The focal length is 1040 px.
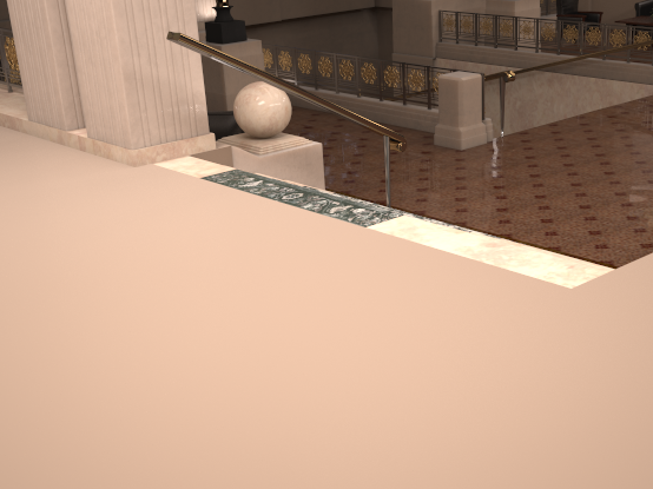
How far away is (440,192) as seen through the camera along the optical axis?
34.5 ft

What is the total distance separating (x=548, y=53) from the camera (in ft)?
55.1

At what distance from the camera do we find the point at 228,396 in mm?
4302

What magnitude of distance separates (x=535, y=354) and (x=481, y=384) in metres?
0.39

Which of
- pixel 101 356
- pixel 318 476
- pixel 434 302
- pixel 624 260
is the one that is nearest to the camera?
pixel 318 476

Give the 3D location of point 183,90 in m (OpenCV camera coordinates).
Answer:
(-1.09, -1.18, 8.28)

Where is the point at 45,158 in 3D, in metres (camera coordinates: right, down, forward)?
(-2.22, -0.67, 8.54)

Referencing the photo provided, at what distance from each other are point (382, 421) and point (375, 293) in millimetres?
1366

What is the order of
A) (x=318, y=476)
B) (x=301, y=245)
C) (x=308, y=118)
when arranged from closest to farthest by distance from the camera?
1. (x=318, y=476)
2. (x=301, y=245)
3. (x=308, y=118)

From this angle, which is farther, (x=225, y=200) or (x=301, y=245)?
(x=225, y=200)

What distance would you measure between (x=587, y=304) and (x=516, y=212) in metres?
4.80

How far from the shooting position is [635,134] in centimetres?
1239

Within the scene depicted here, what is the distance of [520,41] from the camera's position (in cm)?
1798

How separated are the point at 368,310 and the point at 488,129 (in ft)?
25.2

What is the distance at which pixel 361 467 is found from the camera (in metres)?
3.68

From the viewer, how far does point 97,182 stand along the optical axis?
25.4ft

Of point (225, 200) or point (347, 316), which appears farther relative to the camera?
point (225, 200)

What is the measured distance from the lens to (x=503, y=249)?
584cm

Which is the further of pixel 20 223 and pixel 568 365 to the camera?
pixel 20 223

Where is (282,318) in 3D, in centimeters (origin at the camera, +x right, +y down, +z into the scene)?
(-21, 36, 506)

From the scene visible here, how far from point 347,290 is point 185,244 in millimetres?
1307

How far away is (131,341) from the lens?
4919 mm

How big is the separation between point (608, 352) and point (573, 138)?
8299 millimetres
